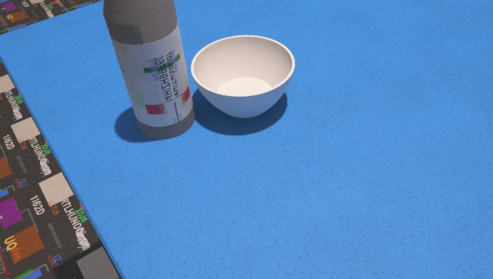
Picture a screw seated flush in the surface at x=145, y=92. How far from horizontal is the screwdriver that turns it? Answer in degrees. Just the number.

0

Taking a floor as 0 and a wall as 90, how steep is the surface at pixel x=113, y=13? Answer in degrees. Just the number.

69

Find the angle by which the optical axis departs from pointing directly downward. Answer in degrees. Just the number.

45

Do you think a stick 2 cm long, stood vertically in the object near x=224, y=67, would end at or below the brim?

yes

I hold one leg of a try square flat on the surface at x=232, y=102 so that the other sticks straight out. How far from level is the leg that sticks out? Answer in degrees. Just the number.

13

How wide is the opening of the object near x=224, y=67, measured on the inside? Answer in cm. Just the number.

8

